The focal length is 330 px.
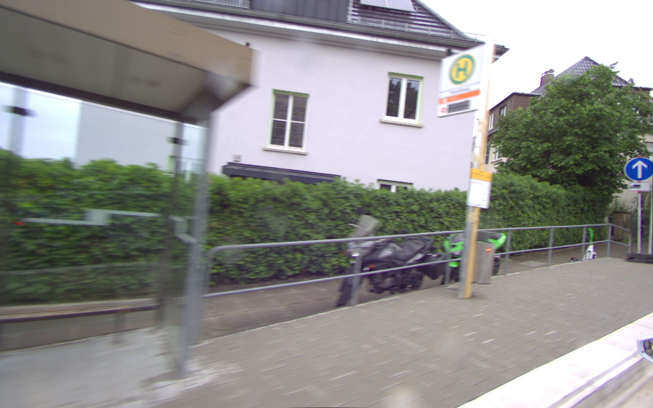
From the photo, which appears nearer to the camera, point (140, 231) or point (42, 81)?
point (42, 81)

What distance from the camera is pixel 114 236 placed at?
16.8 feet

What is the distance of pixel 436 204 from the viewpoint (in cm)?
843

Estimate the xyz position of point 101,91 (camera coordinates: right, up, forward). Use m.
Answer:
(-2.18, 1.06, 3.21)

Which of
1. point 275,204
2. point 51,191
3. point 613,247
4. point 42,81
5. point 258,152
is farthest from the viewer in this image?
point 613,247

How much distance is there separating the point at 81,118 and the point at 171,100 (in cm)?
778

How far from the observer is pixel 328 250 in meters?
6.96

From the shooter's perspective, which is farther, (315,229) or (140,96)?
(315,229)

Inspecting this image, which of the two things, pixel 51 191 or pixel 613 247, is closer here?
pixel 51 191

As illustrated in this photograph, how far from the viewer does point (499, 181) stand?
981 centimetres

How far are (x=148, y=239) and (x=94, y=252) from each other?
725 millimetres

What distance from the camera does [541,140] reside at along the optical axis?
47.7ft

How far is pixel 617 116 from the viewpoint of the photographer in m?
15.5

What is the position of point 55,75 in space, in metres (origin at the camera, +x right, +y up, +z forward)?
(-2.42, 1.11, 2.96)

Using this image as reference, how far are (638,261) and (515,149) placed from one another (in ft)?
31.0

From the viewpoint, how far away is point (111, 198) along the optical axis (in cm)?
503

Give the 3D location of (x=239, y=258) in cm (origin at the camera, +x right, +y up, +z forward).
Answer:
(-162, -91, 611)

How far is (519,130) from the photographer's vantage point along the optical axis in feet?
52.2

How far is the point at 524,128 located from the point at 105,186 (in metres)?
16.7

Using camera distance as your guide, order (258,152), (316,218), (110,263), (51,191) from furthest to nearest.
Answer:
(258,152)
(316,218)
(110,263)
(51,191)

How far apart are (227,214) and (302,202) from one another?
58.1 inches

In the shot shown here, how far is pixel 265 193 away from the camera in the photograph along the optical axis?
6.20 metres

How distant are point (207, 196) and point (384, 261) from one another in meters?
3.22
